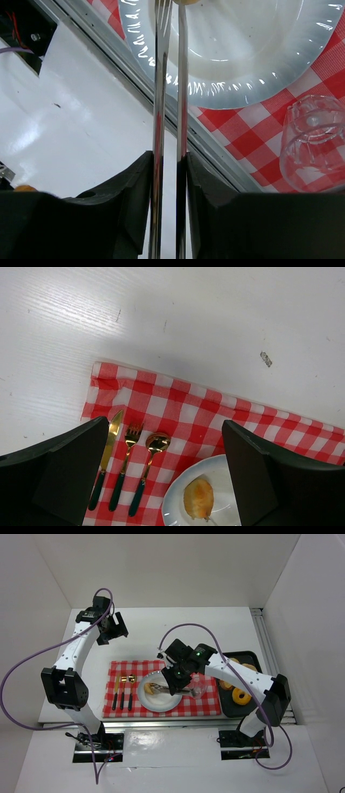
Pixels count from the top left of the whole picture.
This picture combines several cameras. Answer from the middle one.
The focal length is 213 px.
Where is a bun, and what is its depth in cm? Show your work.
Position in the image: (198, 497)
Opposite edges: (184, 496), (213, 499)
Size in pixels = √((213 − 184)² + (499 − 496)²) = 29 px
True size ≈ 5.0 cm
Distance = focal length × true size ÷ size in pixels = 213 × 5.0 ÷ 29 = 36.7 cm
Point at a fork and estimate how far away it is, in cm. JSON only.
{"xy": [125, 466], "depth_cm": 35.9}
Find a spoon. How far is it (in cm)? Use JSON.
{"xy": [148, 464], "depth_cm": 36.5}
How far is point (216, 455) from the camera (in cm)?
38.1
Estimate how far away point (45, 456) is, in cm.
7.4
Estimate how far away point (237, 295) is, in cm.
30.5
